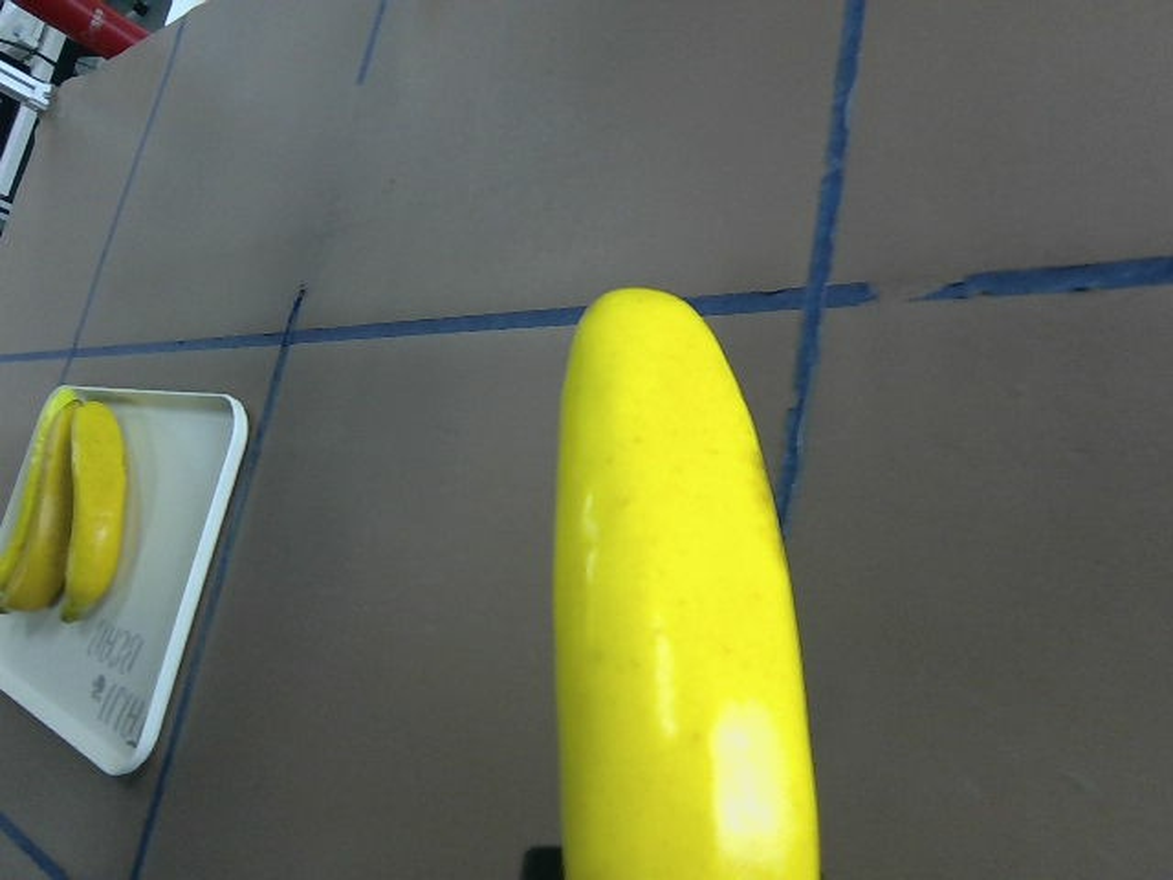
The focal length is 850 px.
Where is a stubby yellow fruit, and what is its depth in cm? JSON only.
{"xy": [682, 701], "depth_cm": 11.5}
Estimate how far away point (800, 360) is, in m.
0.35
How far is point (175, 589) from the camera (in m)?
0.60
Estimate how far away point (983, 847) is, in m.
0.26
